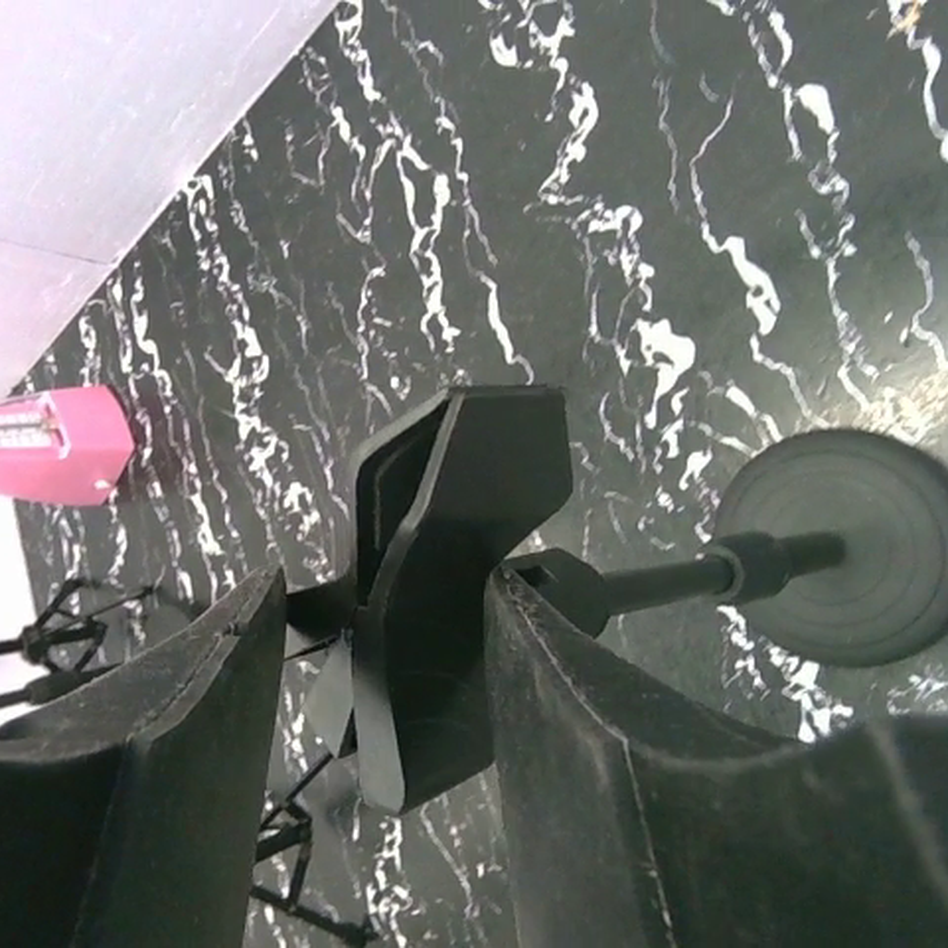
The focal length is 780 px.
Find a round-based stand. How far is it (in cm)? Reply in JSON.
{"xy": [868, 488], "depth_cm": 35.1}
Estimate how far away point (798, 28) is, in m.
0.364
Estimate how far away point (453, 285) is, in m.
0.509
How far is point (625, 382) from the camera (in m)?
0.431
